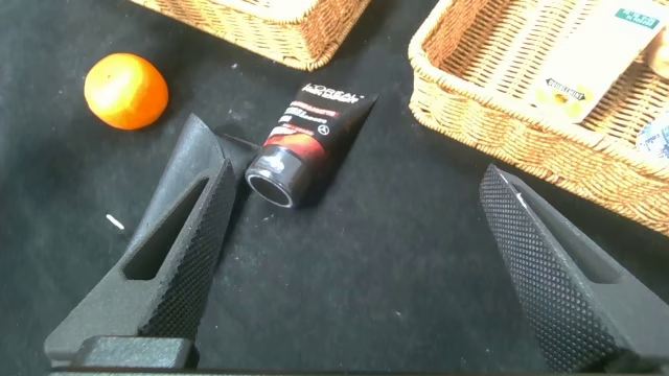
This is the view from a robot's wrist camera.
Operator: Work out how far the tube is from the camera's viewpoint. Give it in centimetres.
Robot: around 28.7 cm
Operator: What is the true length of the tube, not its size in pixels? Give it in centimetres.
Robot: around 12.3 cm
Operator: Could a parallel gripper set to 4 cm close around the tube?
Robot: nope
